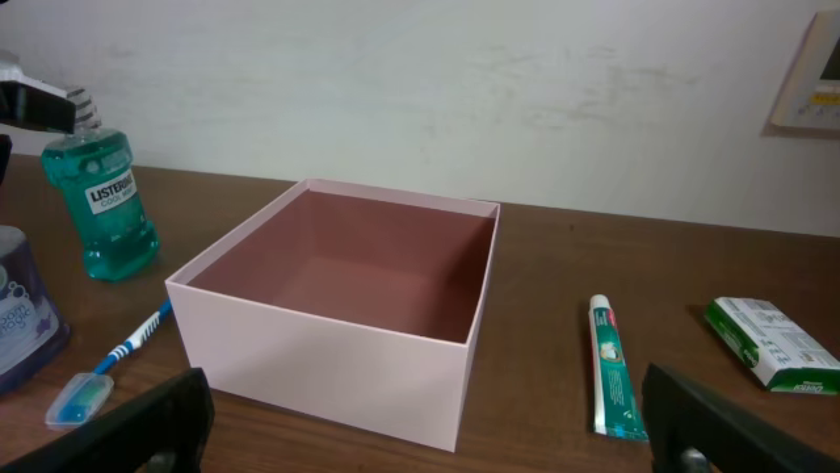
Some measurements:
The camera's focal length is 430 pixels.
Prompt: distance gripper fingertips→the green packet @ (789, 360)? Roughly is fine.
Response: roughly 36 cm

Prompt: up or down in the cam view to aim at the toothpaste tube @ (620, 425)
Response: down

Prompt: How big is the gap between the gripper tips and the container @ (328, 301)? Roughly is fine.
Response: roughly 32 cm

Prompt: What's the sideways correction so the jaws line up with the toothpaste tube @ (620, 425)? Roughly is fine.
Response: 14 cm to the right

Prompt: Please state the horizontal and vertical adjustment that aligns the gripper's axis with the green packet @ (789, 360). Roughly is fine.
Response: 28 cm to the right and 14 cm down

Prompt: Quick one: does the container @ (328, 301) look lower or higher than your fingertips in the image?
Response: higher

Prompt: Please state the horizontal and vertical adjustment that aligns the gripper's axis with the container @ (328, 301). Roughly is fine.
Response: 8 cm to the left and 15 cm down

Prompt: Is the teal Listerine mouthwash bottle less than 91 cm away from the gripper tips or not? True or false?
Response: true

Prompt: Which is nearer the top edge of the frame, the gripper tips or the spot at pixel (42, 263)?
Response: the spot at pixel (42, 263)

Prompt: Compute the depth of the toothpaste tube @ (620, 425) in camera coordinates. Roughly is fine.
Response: roughly 28 cm

